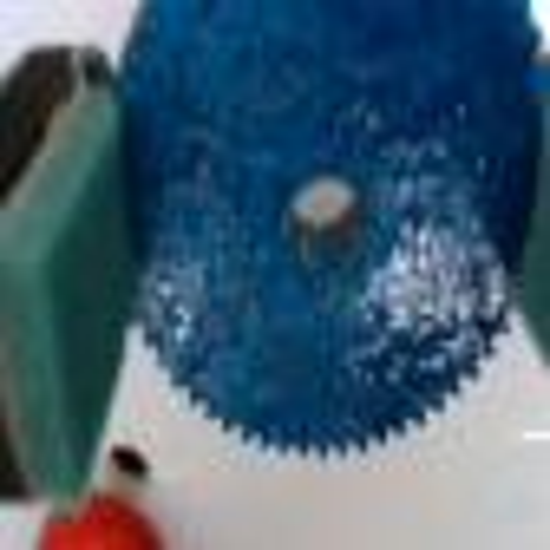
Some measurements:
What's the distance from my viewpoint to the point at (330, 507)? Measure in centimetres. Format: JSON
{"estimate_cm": 35.7}
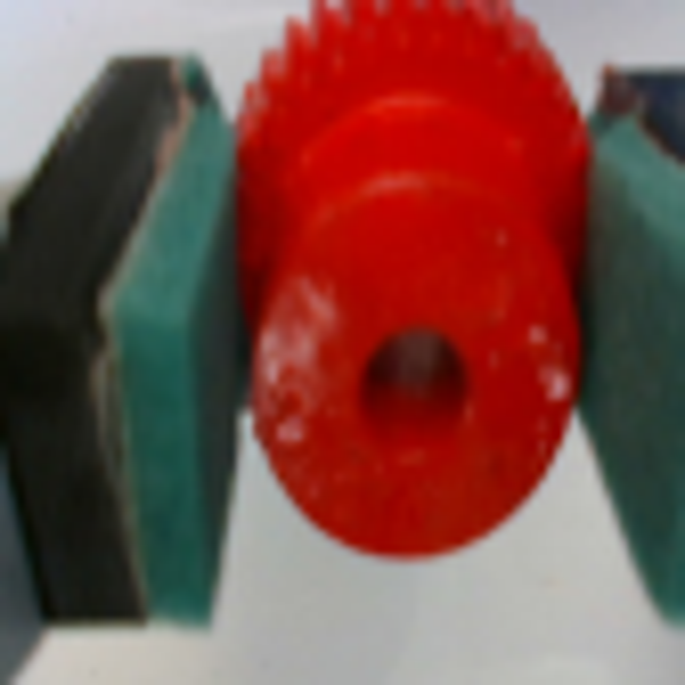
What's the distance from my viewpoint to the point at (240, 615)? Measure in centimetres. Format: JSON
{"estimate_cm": 32.7}
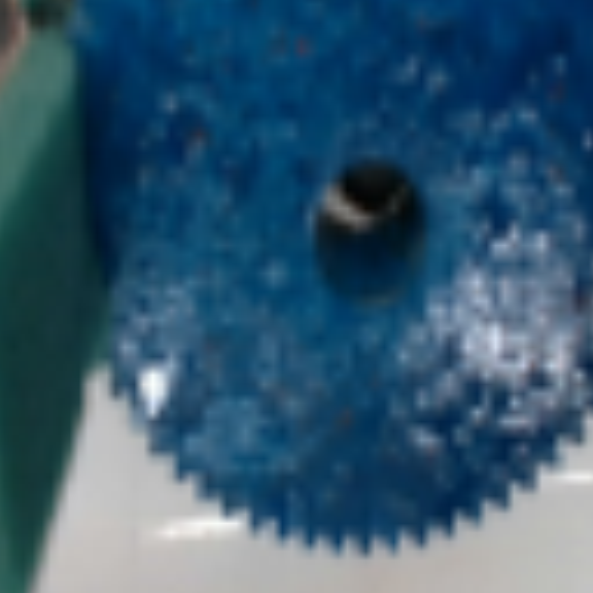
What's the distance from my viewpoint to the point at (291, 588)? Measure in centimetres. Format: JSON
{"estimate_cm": 37.9}
